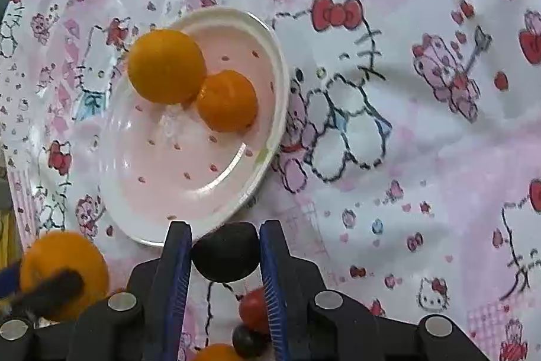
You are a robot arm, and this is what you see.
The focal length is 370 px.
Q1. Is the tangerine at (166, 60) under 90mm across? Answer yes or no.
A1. yes

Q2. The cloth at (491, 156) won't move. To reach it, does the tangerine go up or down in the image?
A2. down

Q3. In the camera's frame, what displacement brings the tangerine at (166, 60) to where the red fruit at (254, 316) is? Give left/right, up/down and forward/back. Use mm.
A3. 64 right; 166 down; 87 back

